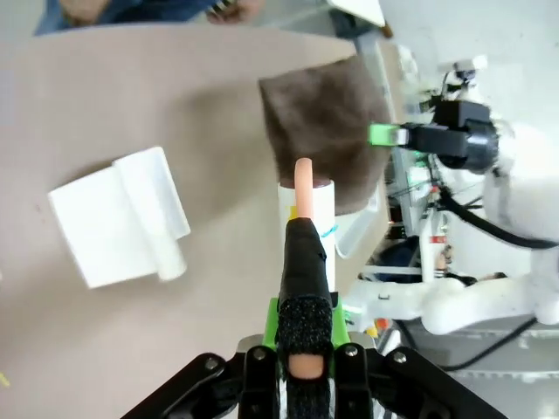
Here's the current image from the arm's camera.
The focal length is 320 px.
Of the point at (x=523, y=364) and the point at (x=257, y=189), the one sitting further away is the point at (x=523, y=364).
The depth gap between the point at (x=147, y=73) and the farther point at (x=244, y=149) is 0.13 m.
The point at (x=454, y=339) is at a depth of 3.10 m.
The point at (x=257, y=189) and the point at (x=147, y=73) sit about 0.24 m from each other.
